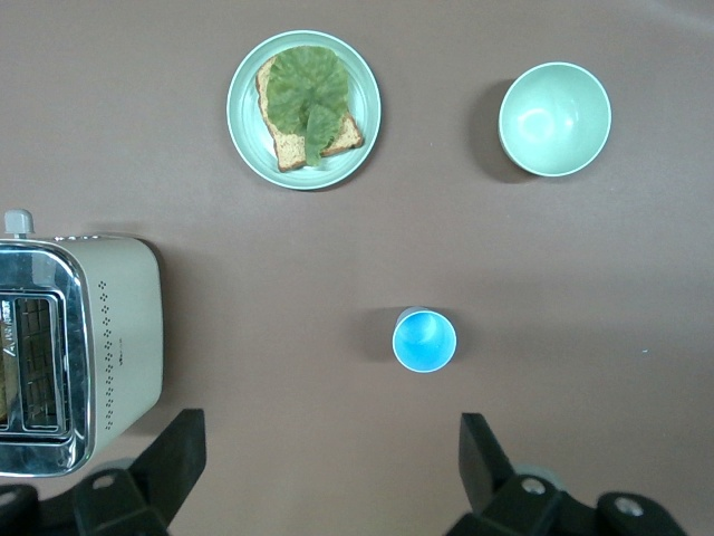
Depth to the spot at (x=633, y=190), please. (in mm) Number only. 580
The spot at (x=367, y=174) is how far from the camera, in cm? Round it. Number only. 59
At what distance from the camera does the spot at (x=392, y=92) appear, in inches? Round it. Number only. 23
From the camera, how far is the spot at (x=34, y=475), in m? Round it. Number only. 0.46
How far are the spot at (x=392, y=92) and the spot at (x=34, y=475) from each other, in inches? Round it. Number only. 24
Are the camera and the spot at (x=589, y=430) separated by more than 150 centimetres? Nope.
